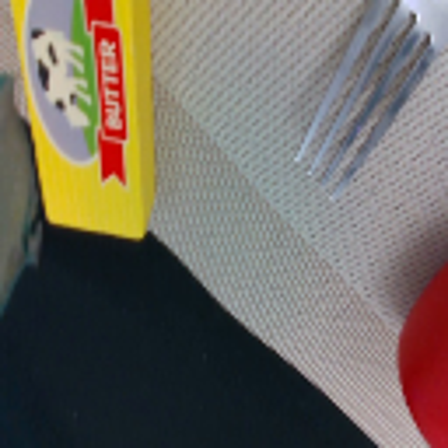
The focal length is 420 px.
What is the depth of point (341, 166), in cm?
14.5
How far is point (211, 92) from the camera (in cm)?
13.5
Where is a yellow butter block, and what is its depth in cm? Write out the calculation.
Pixel: (85, 64)
Endpoints: (34, 120), (153, 116)
Span in the image = sqrt((153 - 34)^2 + (120 - 116)^2) = 119 px
Physical span: about 3.5 cm
Depth = focal length * physical span / span in the image = 420 * 3.5 / 119 = 12.4 cm
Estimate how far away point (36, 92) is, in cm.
12.6
